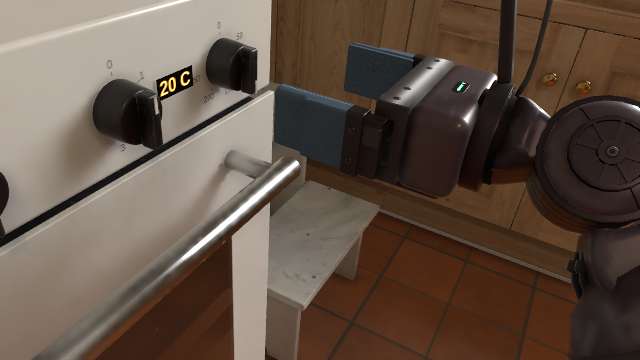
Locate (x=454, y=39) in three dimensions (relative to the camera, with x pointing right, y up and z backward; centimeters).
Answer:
(33.7, 35.2, -123.7)

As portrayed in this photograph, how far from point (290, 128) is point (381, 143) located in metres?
0.060

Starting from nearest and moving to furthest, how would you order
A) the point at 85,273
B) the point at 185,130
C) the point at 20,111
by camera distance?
the point at 20,111
the point at 85,273
the point at 185,130

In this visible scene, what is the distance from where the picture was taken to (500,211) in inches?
54.66

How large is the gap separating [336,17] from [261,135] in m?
0.975

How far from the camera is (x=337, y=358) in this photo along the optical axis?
117.6 cm

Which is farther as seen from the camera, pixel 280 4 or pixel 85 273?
pixel 280 4

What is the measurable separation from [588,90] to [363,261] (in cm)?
73.9

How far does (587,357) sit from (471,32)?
107.9 cm

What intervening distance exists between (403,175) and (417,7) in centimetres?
105.2

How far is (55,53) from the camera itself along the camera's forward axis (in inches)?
10.20

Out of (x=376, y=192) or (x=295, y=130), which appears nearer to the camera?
(x=295, y=130)

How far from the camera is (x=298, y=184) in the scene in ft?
4.333

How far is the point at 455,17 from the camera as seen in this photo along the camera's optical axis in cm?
120.4

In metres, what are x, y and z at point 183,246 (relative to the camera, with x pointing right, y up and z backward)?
(-0.089, -0.043, -0.322)

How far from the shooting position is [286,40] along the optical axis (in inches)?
57.56

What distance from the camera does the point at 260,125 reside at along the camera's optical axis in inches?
18.24

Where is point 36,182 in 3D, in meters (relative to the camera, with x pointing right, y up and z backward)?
(-0.158, -0.001, -0.275)

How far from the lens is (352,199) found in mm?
1290

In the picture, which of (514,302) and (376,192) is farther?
(376,192)

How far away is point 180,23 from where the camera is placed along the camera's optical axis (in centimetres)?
33.4

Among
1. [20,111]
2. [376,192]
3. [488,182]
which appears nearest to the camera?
[20,111]

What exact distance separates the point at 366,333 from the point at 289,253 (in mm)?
324
